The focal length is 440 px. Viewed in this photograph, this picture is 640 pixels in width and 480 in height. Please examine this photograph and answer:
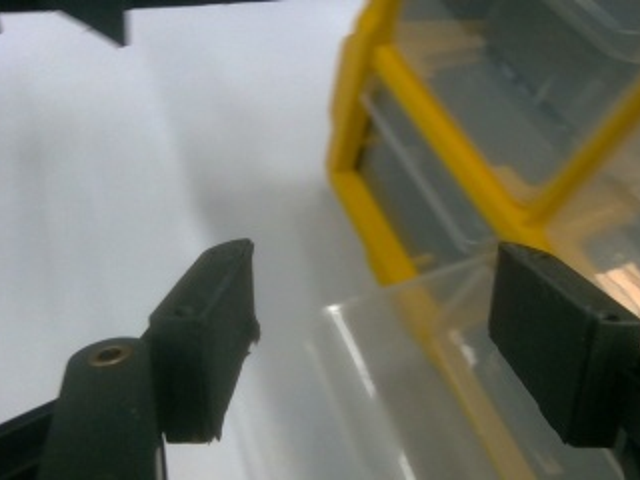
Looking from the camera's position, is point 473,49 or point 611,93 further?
point 473,49

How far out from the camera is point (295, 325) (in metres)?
0.261

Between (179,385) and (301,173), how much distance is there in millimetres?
268

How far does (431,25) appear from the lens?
0.195 m

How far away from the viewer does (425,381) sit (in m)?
0.252

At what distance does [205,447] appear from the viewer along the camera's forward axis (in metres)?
0.219

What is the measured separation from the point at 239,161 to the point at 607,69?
9.60 inches

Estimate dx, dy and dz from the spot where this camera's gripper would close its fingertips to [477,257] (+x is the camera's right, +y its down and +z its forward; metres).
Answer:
(0.052, 0.000, 0.063)

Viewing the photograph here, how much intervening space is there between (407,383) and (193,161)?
0.211 m

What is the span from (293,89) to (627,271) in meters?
0.303

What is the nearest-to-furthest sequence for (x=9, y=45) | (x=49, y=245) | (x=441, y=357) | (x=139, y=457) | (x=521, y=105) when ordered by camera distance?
1. (x=139, y=457)
2. (x=521, y=105)
3. (x=441, y=357)
4. (x=49, y=245)
5. (x=9, y=45)

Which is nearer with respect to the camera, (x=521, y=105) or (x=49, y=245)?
(x=521, y=105)

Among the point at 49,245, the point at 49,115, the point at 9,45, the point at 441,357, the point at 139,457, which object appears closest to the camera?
the point at 139,457

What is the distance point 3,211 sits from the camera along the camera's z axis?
27.6 centimetres

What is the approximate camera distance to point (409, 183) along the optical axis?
0.807ft

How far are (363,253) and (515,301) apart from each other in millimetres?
206

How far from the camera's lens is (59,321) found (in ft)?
0.800

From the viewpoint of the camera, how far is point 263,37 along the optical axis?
41.2 cm

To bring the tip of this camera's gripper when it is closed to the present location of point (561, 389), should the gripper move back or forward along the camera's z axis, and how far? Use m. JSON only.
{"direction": "back", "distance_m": 0.038}

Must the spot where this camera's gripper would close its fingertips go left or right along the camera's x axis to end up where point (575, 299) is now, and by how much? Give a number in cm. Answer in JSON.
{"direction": "right", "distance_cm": 3.1}

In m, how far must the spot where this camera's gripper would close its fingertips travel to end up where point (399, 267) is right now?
0.157

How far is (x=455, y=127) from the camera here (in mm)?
194

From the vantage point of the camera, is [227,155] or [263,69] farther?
[263,69]

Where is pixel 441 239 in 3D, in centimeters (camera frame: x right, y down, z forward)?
(6.5, -0.1, 23.1)

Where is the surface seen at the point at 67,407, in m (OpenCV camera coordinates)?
(-0.031, 0.021, 0.055)

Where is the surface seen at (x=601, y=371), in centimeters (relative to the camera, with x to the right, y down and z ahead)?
(4.5, 2.1, 6.8)

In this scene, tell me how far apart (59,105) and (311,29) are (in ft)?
0.784
